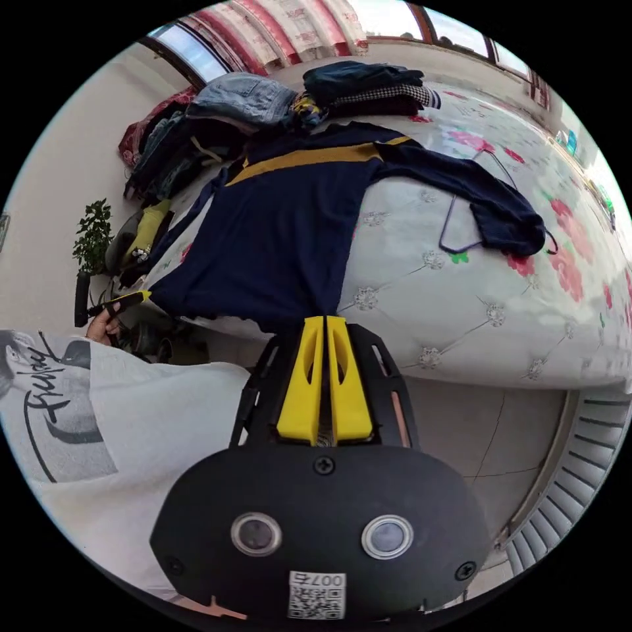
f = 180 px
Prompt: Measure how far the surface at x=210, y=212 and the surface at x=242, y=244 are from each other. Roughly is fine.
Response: 28 cm

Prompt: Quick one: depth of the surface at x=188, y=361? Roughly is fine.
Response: 135 cm

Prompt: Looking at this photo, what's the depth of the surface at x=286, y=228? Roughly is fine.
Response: 34 cm

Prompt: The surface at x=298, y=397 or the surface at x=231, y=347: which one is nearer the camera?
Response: the surface at x=298, y=397

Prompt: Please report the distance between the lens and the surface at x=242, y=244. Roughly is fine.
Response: 38 cm

